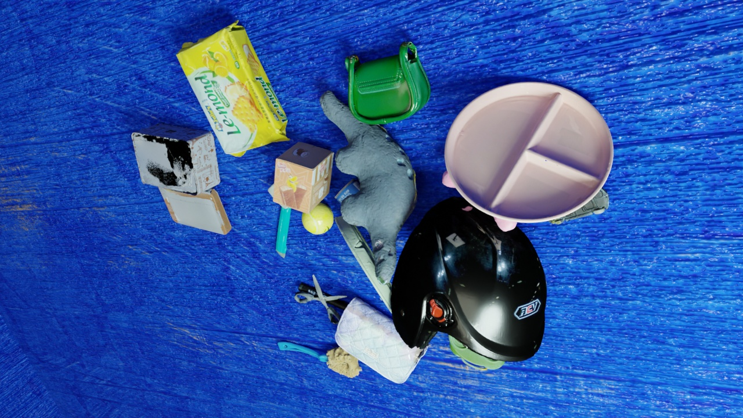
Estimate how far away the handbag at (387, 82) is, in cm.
88.0
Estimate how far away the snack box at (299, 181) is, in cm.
101.0
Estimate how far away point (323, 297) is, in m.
1.193
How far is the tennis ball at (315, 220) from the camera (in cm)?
109.0
